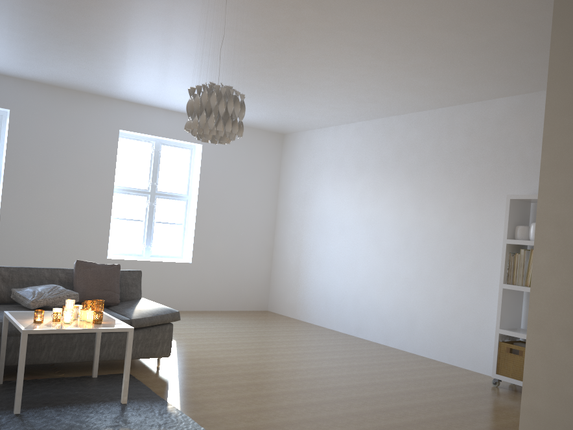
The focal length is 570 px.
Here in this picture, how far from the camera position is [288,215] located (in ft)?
28.9

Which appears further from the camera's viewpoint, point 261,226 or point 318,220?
point 261,226

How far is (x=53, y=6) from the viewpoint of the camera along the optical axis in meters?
4.48

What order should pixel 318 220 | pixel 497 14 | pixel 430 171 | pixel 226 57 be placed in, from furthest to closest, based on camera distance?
pixel 318 220, pixel 430 171, pixel 226 57, pixel 497 14

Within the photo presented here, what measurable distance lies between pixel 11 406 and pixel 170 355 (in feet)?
6.18

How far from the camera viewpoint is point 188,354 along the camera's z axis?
544 centimetres

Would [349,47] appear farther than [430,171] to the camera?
No

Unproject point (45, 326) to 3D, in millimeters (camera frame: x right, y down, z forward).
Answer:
(-1500, 695, 3615)

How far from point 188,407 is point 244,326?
3494 millimetres

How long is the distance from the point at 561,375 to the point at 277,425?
2.82 m

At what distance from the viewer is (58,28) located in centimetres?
501

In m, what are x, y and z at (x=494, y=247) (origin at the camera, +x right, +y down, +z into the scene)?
(2.08, 0.32, 5.69)

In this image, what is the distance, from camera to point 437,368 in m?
5.76

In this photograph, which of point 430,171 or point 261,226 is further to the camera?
point 261,226

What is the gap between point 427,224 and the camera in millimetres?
6457

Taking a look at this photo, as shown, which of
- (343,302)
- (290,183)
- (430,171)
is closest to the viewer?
(430,171)

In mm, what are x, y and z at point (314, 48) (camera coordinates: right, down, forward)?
(233, -1397, 4864)

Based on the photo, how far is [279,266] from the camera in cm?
887

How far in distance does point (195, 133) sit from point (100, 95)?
458 cm

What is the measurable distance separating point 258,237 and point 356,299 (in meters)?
2.19

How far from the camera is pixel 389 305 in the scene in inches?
269

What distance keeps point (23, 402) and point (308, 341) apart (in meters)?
3.57

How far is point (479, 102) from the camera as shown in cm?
602
